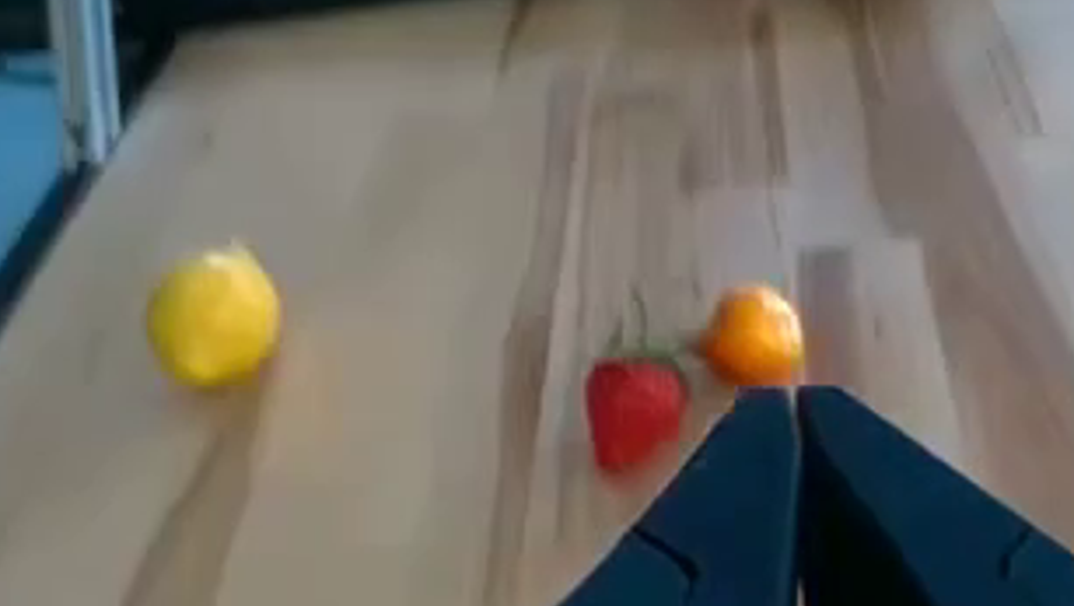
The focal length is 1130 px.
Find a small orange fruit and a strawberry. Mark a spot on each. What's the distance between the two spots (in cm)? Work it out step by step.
Small orange fruit: pixel (753, 341), depth ≈ 35.3 cm
Strawberry: pixel (634, 387), depth ≈ 34.0 cm
Gap across the image ≈ 3.8 cm
Depth gap = 35.3 - 34.0 = 1.3 cm
Total distance = √(gap across the image² + depth gap²) = √(3.8² + 1.3²) = 4.0 cm
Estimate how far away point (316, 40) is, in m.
0.582
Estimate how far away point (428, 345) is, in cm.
40.4
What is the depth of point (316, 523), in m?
0.352
